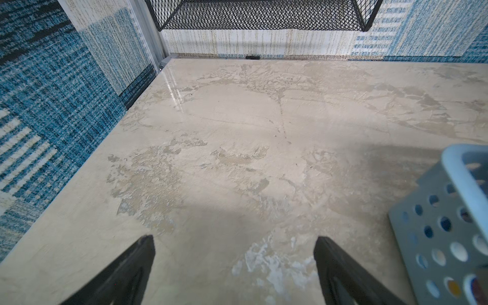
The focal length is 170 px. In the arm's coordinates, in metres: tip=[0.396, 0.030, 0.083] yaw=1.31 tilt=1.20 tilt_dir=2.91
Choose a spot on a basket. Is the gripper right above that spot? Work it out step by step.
Basket: pixel (431, 212)
Spot straight below the gripper: (242, 267)
Error right in the picture ≈ 0.132 m
Error up in the picture ≈ 0.021 m
Picture right, in the arm's axes = (cos(yaw), sin(yaw)) = (cos(1.31), sin(1.31)) = (0.258, 0.966)
Picture up, in the arm's axes = (-sin(yaw), cos(yaw)) = (-0.966, 0.258)
Move = error right × picture right + error up × picture up = 0.132 × (0.258, 0.966) + 0.021 × (-0.966, 0.258) = (0.014, 0.133) m
Target = tip + move = (0.396, 0.030) + (0.014, 0.133) = (0.410, 0.163) m
Length of the move = √(0.014² + 0.133²) = 0.134 m
Lined up (within 0.02 m)? 0.134 ≥ 0.02, so no
